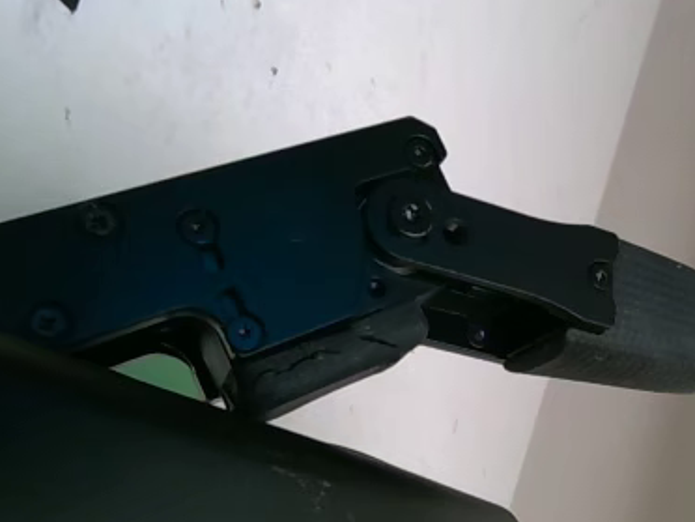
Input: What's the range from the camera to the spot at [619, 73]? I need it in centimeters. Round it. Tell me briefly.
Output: The z-distance from the camera to the spot at [619, 73] is 73 centimeters.
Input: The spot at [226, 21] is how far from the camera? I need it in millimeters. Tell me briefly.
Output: The spot at [226, 21] sits 279 millimeters from the camera.
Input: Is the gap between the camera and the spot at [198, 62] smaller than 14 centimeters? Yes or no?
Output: no
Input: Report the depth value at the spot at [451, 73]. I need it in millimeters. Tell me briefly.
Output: In this image, the depth of the spot at [451, 73] is roughly 427 millimeters.
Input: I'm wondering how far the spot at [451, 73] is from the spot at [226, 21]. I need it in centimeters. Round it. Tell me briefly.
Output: The distance separating the spot at [226, 21] and the spot at [451, 73] is roughly 18 centimeters.
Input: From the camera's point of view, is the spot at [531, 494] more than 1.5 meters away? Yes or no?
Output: no
